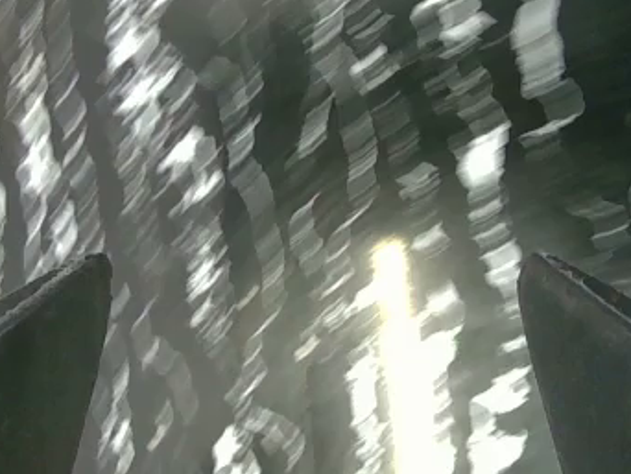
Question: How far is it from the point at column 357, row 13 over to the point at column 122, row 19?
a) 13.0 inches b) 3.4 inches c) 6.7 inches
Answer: c)

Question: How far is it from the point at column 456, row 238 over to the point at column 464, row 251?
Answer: 0.3 inches

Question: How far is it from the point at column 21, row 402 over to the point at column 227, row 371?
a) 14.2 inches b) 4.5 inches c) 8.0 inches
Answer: a)

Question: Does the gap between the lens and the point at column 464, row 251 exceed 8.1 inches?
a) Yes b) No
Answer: a)

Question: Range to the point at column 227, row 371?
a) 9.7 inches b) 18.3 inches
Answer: b)

